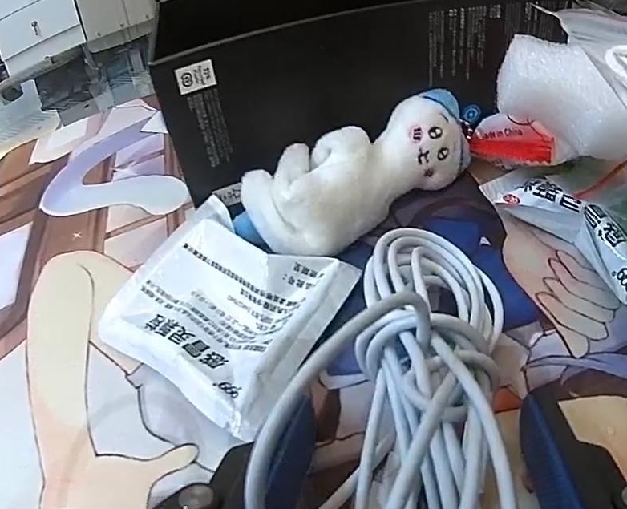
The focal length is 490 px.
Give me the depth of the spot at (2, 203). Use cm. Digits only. 26.1
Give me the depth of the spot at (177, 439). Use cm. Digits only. 13.5
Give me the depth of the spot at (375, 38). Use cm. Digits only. 16.8
